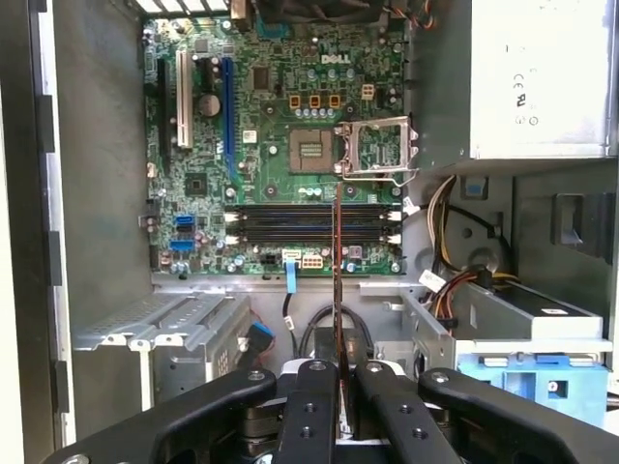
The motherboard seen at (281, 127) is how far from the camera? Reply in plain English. Depth: 358 millimeters.
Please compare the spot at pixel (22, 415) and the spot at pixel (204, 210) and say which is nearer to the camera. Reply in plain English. The spot at pixel (22, 415) is closer.
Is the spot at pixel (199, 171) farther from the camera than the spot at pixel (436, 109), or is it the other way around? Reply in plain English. The spot at pixel (199, 171) is the more distant one.
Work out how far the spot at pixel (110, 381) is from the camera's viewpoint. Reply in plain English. Roughly 306 millimeters.
